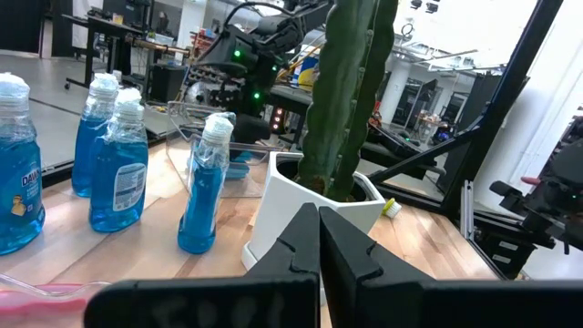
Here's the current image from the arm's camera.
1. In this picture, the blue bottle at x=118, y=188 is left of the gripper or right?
Left.
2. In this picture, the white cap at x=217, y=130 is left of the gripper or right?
Left.
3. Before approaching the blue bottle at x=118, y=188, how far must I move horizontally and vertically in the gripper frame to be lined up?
Left: 0.217 metres, then down: 0.086 metres.
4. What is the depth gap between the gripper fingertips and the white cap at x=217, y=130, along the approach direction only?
Roughly 0.215 metres.
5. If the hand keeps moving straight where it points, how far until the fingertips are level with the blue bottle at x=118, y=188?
Roughly 0.218 metres.
